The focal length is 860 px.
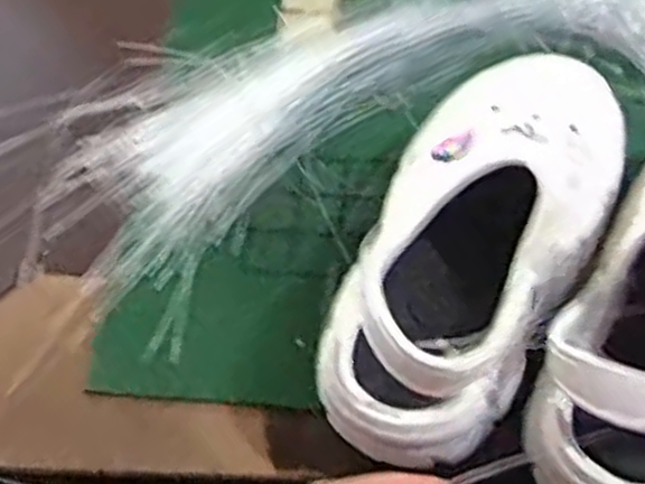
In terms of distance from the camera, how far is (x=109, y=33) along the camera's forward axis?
634mm

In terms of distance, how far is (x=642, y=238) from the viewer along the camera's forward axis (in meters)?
0.414

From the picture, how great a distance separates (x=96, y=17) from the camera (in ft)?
2.110

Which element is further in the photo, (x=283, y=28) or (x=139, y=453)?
(x=283, y=28)

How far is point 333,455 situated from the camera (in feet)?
1.554

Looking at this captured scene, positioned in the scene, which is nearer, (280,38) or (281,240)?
(281,240)

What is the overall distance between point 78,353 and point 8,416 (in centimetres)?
5.2

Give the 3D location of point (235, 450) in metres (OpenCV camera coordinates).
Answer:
(-0.048, 0.114, 0.473)

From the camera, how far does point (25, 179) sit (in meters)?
0.556

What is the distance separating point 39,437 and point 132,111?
22.1cm

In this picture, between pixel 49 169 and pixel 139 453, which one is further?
pixel 49 169

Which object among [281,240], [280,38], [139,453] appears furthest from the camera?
[280,38]

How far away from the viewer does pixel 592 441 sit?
16.11 inches

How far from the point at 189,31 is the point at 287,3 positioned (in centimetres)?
7.4

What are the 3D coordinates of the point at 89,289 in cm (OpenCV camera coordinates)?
(-14.1, 2.9, 51.8)

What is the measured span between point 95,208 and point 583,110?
298 mm

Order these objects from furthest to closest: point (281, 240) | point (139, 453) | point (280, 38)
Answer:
point (280, 38) > point (281, 240) > point (139, 453)

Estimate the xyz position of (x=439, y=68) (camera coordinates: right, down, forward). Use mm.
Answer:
(78, -116, 578)

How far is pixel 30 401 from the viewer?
49.6cm

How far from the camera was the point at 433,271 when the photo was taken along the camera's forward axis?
483mm

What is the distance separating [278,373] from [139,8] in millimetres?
319

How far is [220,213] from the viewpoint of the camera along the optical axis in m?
0.539

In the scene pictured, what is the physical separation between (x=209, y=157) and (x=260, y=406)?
166mm
